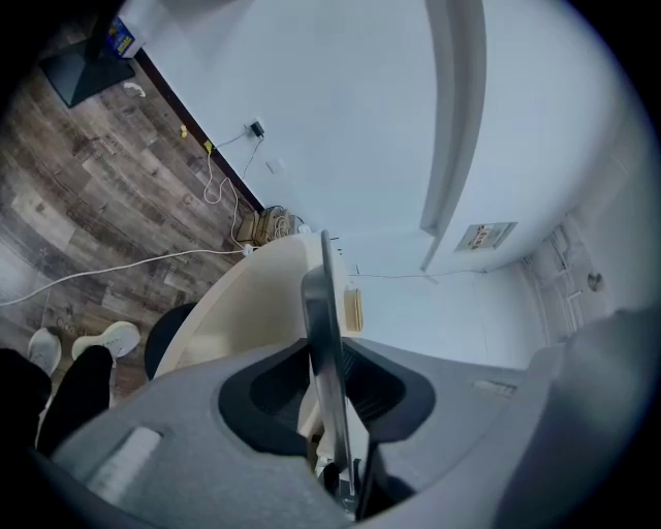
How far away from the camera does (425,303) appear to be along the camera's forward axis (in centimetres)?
157.6

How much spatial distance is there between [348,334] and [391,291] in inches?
51.91

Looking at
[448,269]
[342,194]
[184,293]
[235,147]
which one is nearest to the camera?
[184,293]

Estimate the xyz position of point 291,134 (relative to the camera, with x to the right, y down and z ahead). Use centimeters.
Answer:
(-19.0, -69.6, 69.9)

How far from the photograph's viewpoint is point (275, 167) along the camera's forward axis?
0.88m

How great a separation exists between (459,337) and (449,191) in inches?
59.14

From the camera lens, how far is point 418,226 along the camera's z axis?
1.26 meters

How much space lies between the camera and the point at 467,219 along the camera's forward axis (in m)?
0.91

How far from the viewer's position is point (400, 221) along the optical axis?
123.3 cm

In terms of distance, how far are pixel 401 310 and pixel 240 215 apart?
5.976 feet

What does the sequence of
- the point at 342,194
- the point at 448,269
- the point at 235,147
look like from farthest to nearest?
the point at 448,269 → the point at 342,194 → the point at 235,147

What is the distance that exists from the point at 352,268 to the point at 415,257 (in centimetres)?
71.6

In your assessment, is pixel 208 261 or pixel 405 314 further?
pixel 405 314

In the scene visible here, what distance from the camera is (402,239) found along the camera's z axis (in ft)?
4.36

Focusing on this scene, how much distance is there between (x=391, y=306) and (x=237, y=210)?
177.5cm

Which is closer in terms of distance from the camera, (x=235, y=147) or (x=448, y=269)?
(x=235, y=147)

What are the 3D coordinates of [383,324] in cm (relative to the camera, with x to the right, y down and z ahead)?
(63.2, 69.6, 160.4)

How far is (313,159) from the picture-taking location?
83.3cm

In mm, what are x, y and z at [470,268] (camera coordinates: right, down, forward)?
(1773, 71, 1522)

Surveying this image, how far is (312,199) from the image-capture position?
110.9 centimetres

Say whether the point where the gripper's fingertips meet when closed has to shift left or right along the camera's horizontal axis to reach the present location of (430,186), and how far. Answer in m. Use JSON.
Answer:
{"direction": "right", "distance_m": 0.706}

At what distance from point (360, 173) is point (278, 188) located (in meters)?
0.58

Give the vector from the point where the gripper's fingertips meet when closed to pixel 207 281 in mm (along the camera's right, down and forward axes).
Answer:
(-687, 56, 646)

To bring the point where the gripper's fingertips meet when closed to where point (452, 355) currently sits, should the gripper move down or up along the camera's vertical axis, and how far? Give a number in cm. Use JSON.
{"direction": "down", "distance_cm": 94.4}

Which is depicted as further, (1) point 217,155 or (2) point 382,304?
(2) point 382,304

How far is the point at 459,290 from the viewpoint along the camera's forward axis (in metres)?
1.51

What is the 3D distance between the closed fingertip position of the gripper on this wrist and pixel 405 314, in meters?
1.79
